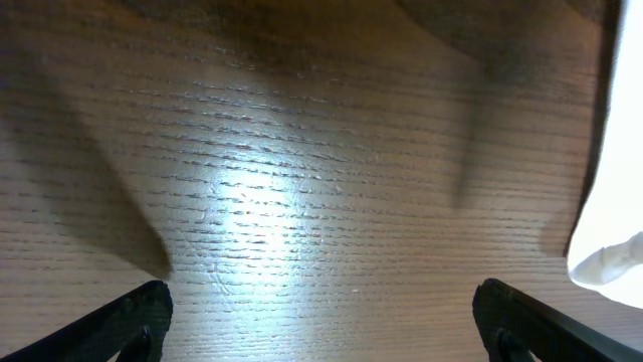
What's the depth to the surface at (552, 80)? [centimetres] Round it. 9 centimetres
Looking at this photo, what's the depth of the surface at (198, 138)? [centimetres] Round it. 8 centimetres
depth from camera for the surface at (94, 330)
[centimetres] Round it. 6 centimetres
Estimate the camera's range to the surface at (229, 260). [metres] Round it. 0.10 metres
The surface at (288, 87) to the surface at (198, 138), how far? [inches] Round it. 1 inch
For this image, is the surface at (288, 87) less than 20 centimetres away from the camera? yes
